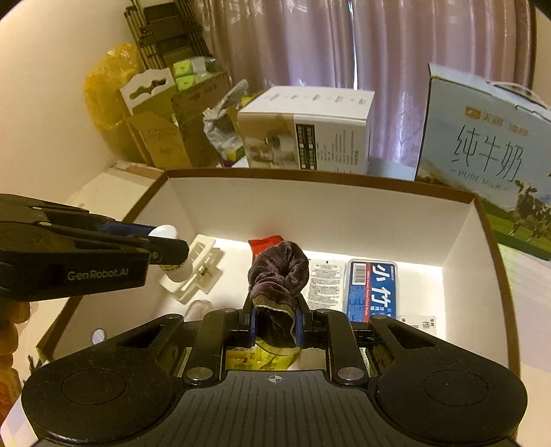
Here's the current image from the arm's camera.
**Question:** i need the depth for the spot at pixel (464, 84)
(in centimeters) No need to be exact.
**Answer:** roughly 18 cm

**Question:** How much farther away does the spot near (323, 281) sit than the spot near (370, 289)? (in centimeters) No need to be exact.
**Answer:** roughly 5 cm

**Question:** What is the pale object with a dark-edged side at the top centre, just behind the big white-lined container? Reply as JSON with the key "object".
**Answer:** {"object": "box"}

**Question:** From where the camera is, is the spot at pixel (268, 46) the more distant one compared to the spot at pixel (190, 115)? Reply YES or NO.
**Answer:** YES

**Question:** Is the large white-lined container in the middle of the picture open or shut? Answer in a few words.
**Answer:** It is open

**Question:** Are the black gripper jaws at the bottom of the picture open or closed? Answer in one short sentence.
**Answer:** The gripper is open, with its black jaws apart.

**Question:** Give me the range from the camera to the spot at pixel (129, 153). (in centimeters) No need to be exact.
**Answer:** roughly 126 cm

